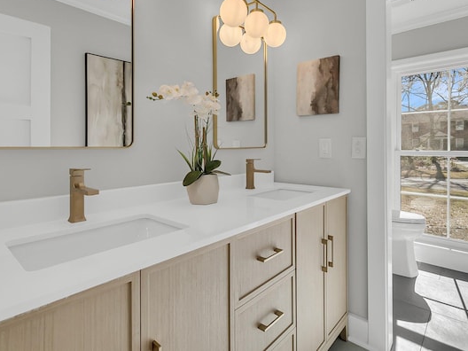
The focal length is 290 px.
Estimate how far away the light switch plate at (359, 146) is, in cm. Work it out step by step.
Endpoints: (359, 136), (358, 159)
True size ≈ 13.0 cm
Apparent size = √((359 - 358)² + (159 - 136)²) = 23 px
Depth = focal length · true size / apparent size = 290 · 13.0 / 23 = 163.9 cm
